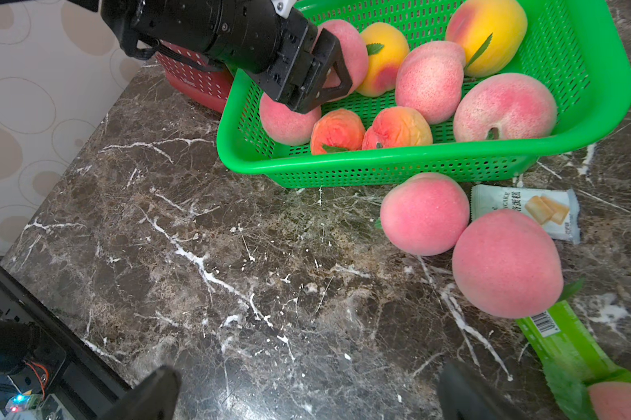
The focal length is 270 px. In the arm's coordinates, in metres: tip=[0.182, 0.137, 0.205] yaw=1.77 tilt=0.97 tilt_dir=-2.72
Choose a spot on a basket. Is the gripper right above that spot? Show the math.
Basket: at (572, 54)
Going straight down, the gripper lands at: (376, 374)
Offset right in the picture: about 0.204 m
Offset up in the picture: about 0.239 m
Picture right, in the arm's axes = (cos(yaw), sin(yaw)) = (cos(1.77), sin(1.77)) = (-0.198, 0.980)
Picture up, in the arm's axes = (-sin(yaw), cos(yaw)) = (-0.980, -0.198)
Move = offset right * picture right + offset up * picture up = 0.204 * (-0.198, 0.980) + 0.239 * (-0.980, -0.198) = (-0.275, 0.153) m
Target = tip + move = (0.182, 0.137) + (-0.275, 0.153) = (-0.093, 0.290) m
Length of the move = sqrt((-0.275)^2 + 0.153^2) = 0.315 m
Lined up (within 0.02 m)? 0.315 >= 0.02, so no
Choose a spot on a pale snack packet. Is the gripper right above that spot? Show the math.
Pale snack packet: at (551, 206)
Going straight down, the gripper lands at: (376, 374)
Offset right in the picture: about 0.177 m
Offset up in the picture: about 0.134 m
Picture right, in the arm's axes = (cos(yaw), sin(yaw)) = (cos(1.77), sin(1.77)) = (-0.198, 0.980)
Picture up, in the arm's axes = (-sin(yaw), cos(yaw)) = (-0.980, -0.198)
Move = offset right * picture right + offset up * picture up = 0.177 * (-0.198, 0.980) + 0.134 * (-0.980, -0.198) = (-0.166, 0.147) m
Target = tip + move = (0.182, 0.137) + (-0.166, 0.147) = (0.016, 0.284) m
Length of the move = sqrt((-0.166)^2 + 0.147^2) = 0.222 m
Lined up (within 0.02 m)? 0.222 >= 0.02, so no
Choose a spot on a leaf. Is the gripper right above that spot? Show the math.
Leaf: at (570, 391)
Going straight down, the gripper lands at: (376, 374)
Offset right in the picture: about 0.137 m
Offset up in the picture: about -0.008 m
Picture right, in the arm's axes = (cos(yaw), sin(yaw)) = (cos(1.77), sin(1.77)) = (-0.198, 0.980)
Picture up, in the arm's axes = (-sin(yaw), cos(yaw)) = (-0.980, -0.198)
Move = offset right * picture right + offset up * picture up = 0.137 * (-0.198, 0.980) + (-0.008) * (-0.980, -0.198) = (-0.019, 0.136) m
Target = tip + move = (0.182, 0.137) + (-0.019, 0.136) = (0.163, 0.273) m
Length of the move = sqrt((-0.019)^2 + 0.136^2) = 0.137 m
Lined up (within 0.02 m)? 0.137 >= 0.02, so no
